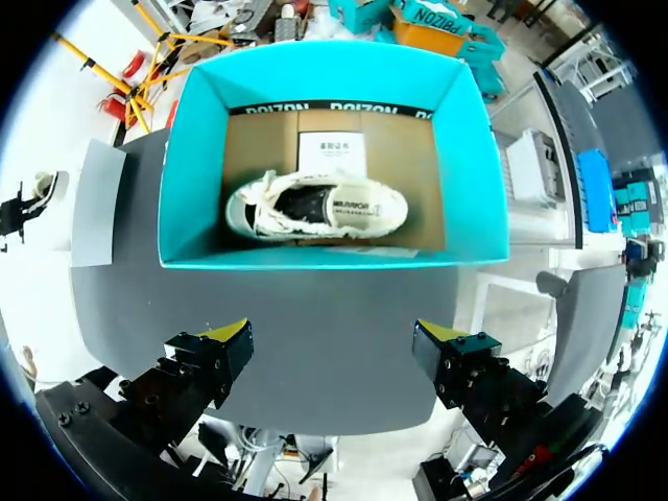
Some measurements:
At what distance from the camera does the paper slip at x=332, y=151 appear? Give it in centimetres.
34.5
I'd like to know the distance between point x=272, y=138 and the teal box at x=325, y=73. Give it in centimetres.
14.6
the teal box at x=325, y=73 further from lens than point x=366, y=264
Yes.
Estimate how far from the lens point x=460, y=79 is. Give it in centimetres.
21.7
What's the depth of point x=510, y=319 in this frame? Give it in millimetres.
472
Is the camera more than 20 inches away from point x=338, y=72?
No.
